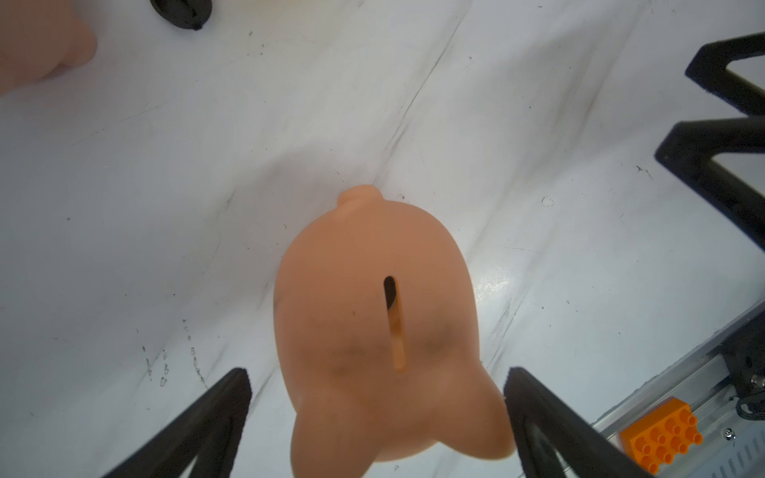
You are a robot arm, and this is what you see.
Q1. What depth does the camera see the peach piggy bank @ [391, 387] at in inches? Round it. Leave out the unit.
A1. 4

